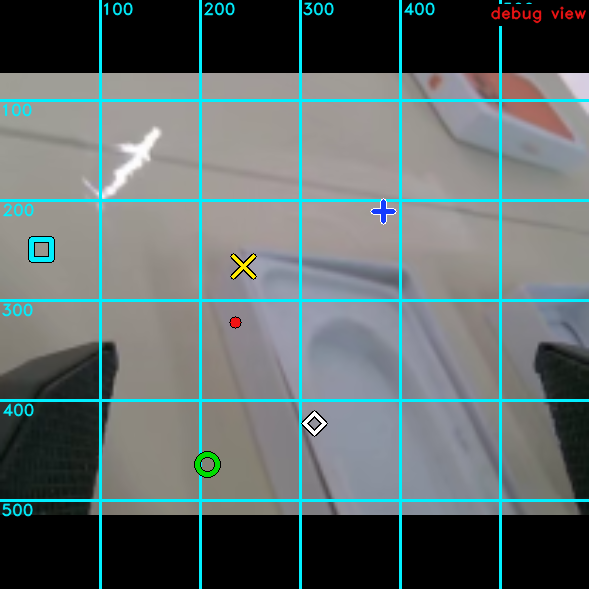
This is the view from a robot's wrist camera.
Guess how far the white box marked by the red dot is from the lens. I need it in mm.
207 mm

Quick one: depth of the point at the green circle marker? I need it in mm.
177 mm

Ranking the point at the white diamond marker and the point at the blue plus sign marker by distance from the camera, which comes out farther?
the point at the blue plus sign marker

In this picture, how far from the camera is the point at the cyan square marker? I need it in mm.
185 mm

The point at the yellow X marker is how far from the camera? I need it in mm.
210 mm

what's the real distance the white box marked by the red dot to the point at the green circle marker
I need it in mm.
50 mm

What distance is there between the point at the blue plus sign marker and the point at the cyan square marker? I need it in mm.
192 mm

